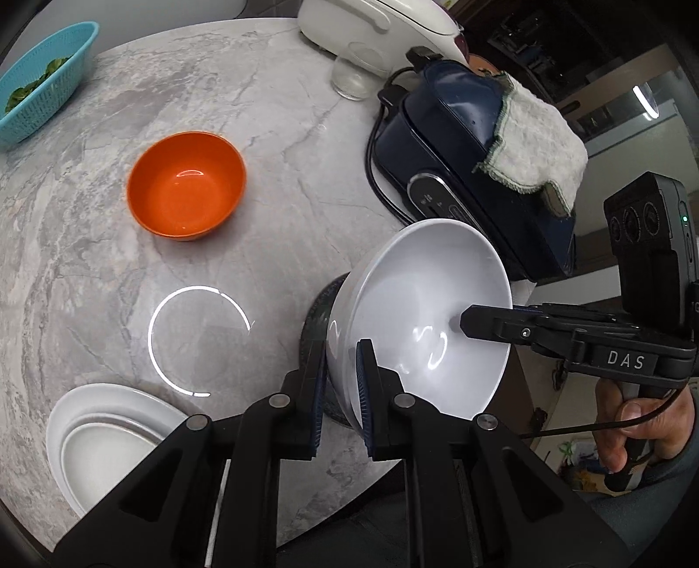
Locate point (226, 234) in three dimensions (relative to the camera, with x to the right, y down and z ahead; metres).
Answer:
(-0.113, -0.045, 0.247)

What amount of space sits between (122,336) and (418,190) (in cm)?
35.5

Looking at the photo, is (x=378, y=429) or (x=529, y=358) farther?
(x=529, y=358)

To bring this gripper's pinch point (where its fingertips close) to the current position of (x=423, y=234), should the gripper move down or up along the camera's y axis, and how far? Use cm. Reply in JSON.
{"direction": "up", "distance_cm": 5.6}

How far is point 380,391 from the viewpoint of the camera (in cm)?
8.1

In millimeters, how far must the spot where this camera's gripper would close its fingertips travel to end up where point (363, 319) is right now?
20

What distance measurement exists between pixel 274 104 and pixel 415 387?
36.8 cm

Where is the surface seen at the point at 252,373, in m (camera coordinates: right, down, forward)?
(-0.083, 0.087, 0.231)

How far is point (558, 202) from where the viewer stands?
0.653 ft

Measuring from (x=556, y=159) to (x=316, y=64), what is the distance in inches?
15.86

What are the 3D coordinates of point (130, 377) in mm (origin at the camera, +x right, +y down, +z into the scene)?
(-192, 89, 178)

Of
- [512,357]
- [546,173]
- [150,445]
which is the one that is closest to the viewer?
[150,445]

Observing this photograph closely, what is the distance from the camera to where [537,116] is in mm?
200

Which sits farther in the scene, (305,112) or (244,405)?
(305,112)

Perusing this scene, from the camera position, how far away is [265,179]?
27.7 cm

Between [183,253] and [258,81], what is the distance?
0.276 m

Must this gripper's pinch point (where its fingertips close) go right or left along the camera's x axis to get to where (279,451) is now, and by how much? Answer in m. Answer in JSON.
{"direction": "left", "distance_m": 0.017}

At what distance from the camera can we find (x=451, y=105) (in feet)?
0.694

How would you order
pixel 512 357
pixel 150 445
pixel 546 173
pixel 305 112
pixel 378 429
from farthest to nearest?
pixel 512 357, pixel 305 112, pixel 546 173, pixel 150 445, pixel 378 429

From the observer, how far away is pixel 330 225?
299 mm

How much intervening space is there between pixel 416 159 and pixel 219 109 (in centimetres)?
25.5

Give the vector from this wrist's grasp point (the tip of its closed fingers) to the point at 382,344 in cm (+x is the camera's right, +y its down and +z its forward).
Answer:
(2.3, 0.1, 1.5)

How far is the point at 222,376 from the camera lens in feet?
0.715

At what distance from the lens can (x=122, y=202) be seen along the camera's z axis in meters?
0.202

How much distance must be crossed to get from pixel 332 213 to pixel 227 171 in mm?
128

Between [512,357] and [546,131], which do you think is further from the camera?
[512,357]

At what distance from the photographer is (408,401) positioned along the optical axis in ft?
0.243
